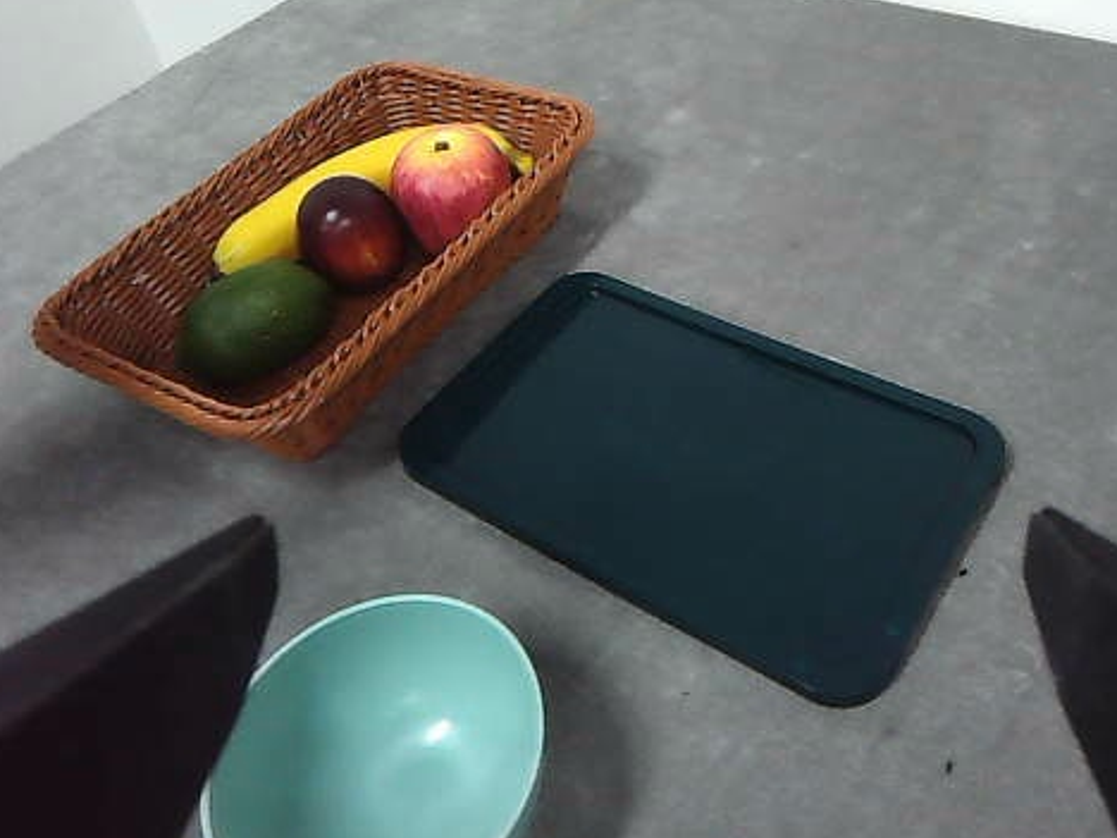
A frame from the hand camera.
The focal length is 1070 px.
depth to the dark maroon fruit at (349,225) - 59.4 cm
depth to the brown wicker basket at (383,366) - 56.1 cm
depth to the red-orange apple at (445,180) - 59.8 cm
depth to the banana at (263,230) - 62.3 cm
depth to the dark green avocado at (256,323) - 56.6 cm
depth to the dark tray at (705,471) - 50.9 cm
